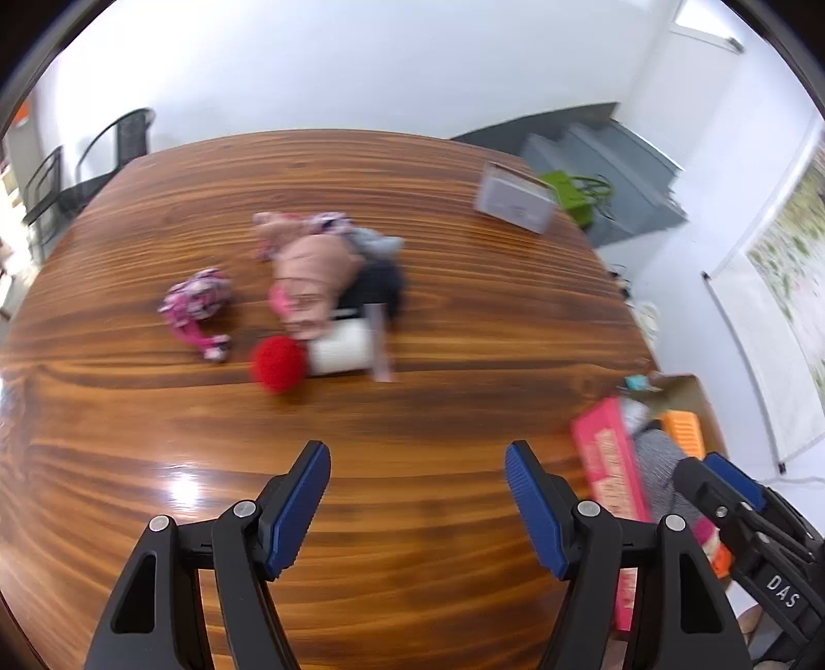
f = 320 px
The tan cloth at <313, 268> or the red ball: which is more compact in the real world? the red ball
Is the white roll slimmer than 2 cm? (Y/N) N
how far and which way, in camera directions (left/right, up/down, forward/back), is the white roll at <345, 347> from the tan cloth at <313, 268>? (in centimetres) right by 2.1 cm / down by 5.5 cm / forward by 1.4 cm
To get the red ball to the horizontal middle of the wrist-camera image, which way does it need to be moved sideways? right
